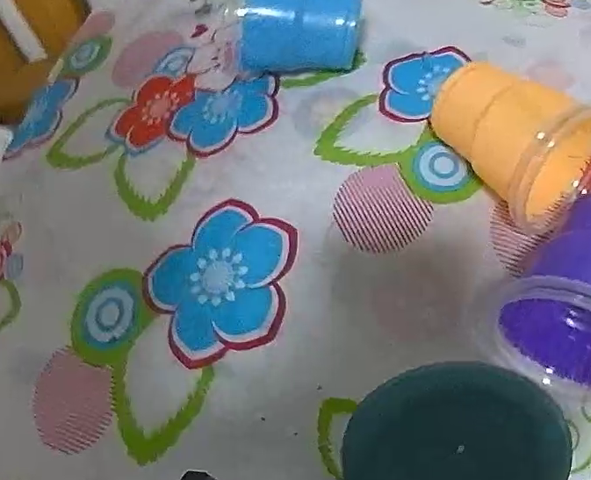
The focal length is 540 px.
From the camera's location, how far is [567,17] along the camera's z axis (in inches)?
14.15

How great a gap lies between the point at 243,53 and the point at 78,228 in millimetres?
149

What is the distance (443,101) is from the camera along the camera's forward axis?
0.903 feet

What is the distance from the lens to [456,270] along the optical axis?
0.881ft

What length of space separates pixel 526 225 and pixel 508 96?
72 millimetres

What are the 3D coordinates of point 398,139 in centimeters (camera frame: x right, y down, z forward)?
(6.0, -6.1, 31.8)

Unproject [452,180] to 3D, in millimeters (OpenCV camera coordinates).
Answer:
(87, -35, 296)

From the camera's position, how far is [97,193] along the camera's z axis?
0.34 meters

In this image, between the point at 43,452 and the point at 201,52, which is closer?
the point at 43,452

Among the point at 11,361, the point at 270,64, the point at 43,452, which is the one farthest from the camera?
the point at 270,64

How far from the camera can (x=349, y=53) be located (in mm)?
329

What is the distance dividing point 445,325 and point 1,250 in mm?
295

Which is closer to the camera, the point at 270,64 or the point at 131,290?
the point at 131,290

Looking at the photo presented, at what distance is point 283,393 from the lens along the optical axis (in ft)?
0.83

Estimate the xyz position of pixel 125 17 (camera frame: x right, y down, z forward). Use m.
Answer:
(-0.160, -0.204, 0.446)

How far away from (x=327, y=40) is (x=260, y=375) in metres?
0.20

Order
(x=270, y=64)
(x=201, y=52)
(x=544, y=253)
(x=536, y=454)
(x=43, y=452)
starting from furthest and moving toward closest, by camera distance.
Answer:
(x=201, y=52)
(x=270, y=64)
(x=43, y=452)
(x=544, y=253)
(x=536, y=454)

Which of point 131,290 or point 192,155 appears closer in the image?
point 131,290

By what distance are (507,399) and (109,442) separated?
8.29 inches

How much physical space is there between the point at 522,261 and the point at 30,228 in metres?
0.31

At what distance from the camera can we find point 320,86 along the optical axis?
352mm

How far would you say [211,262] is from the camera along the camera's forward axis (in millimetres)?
298

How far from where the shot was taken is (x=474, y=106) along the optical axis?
0.26 meters
